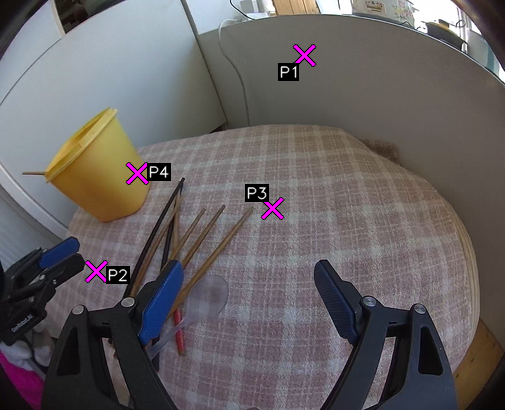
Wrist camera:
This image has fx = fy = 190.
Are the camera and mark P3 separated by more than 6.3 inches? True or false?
True.

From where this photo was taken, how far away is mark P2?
Along the camera's viewing axis, mark P2 is 8.4 inches out.

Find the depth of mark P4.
Seen from the camera, mark P4 lies at a depth of 9.9 inches.

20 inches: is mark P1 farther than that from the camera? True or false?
False.

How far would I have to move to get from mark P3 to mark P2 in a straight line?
Mark P3 and mark P2 are 10.7 inches apart.

